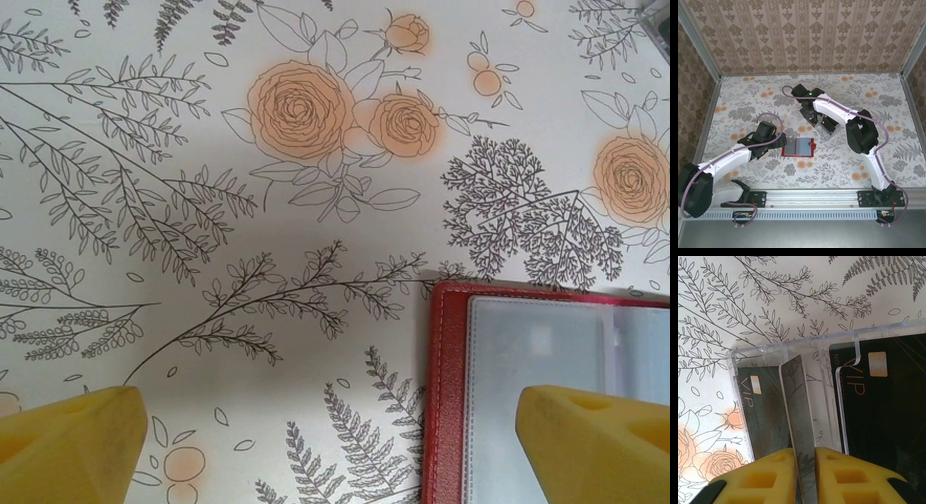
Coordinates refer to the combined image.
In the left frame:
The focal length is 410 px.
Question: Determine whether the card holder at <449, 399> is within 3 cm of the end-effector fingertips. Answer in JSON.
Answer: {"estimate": false}

